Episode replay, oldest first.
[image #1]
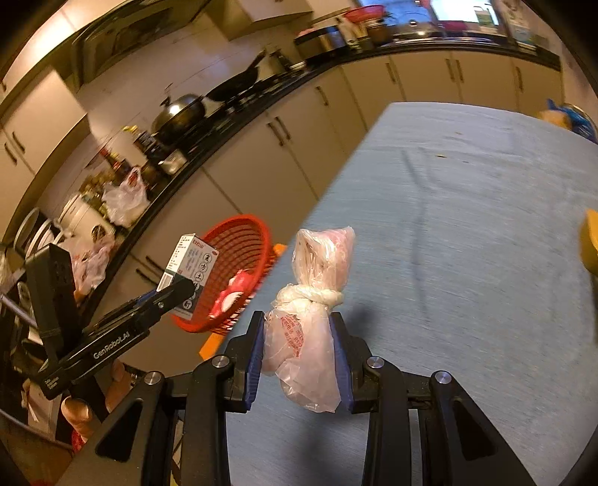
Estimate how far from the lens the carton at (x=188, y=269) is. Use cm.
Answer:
20.2cm
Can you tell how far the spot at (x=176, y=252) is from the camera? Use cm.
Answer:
20.8cm
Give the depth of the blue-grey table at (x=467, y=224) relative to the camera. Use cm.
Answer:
18.8cm
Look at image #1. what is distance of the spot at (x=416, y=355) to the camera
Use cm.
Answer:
15.0cm
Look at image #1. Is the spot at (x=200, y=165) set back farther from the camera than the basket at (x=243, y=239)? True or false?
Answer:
true
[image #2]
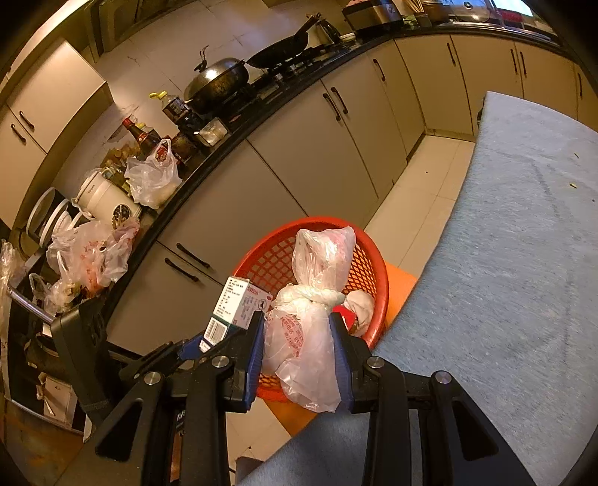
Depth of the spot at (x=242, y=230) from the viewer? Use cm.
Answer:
72.0cm
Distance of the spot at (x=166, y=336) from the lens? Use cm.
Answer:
67.4cm
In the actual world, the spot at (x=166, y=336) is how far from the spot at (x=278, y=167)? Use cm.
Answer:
69.1cm
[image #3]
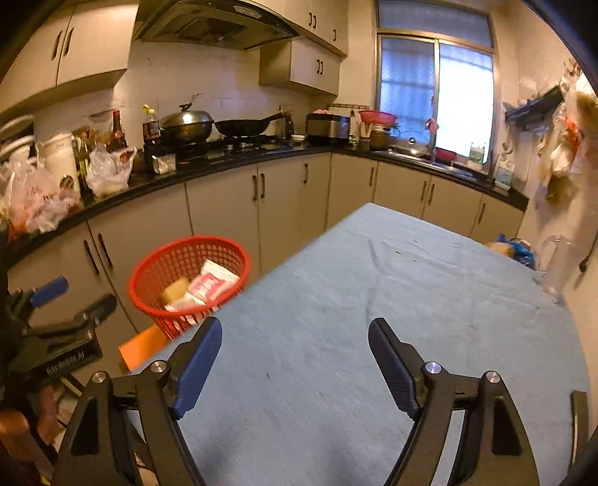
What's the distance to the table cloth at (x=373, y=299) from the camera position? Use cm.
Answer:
30.5cm
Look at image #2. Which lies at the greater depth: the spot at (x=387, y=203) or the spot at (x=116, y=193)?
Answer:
the spot at (x=387, y=203)
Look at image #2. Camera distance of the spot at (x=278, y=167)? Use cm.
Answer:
71.5cm
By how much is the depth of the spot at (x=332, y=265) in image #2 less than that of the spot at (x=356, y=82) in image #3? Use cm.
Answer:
146.5cm
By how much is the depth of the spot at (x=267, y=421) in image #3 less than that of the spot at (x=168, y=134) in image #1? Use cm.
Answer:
62.7cm
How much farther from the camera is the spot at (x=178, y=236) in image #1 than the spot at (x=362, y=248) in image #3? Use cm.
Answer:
31.5cm
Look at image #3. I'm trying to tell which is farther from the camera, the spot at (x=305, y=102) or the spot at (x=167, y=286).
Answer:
the spot at (x=305, y=102)
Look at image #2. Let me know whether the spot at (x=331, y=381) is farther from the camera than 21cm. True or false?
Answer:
false
